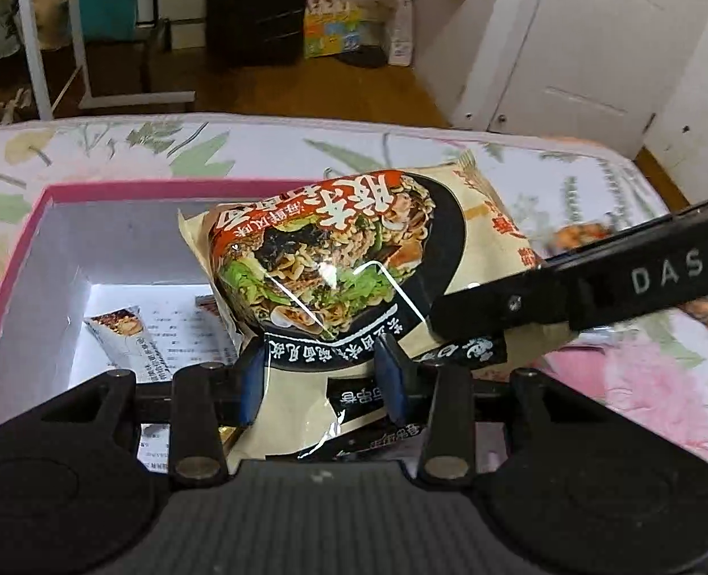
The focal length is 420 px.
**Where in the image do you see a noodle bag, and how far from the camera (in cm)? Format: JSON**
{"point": [336, 258], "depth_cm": 15.7}

